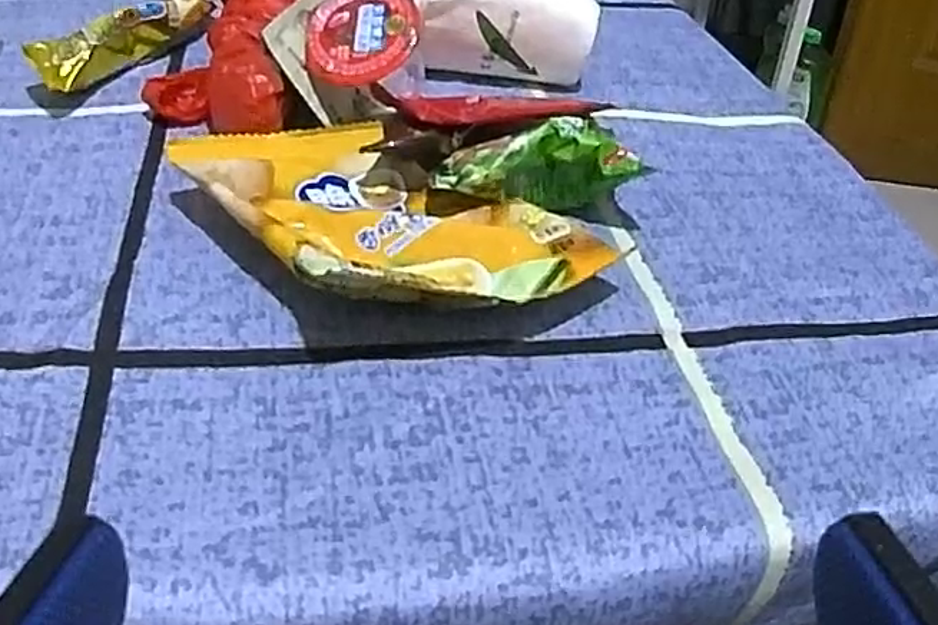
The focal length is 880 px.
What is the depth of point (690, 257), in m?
0.308
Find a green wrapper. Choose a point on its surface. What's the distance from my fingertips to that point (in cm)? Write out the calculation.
Where the fingertips would meet: at (466, 498), depth ≈ 13.1 cm
Green wrapper: at (544, 162), depth ≈ 30.0 cm
Ahead = object depth − fingertip depth = 30.0 − 13.1 = 16.9 cm
Right of the fingertips ≈ 2.7 cm
Down from the fingertips ≈ -7.1 cm
Straight-line distance = √(ahead² + right² + down²) = √(16.9² + 2.7² + (-7.1)²) = 18.5 cm
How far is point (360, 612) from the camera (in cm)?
17.7
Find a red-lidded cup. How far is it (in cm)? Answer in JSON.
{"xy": [358, 33], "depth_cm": 32.8}
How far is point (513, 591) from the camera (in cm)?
18.6
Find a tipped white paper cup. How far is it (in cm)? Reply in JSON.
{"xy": [509, 5], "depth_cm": 38.2}
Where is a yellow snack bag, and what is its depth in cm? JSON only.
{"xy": [394, 234], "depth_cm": 26.9}
